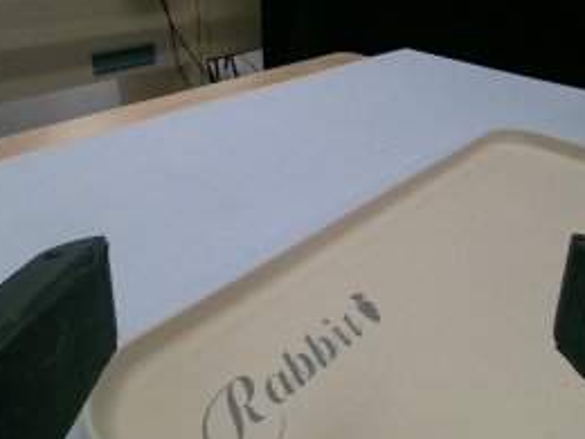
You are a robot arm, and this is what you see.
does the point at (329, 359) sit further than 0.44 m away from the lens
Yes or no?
no
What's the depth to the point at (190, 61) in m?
1.586 m
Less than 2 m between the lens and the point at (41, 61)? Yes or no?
yes
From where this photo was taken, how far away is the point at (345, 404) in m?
0.182 m
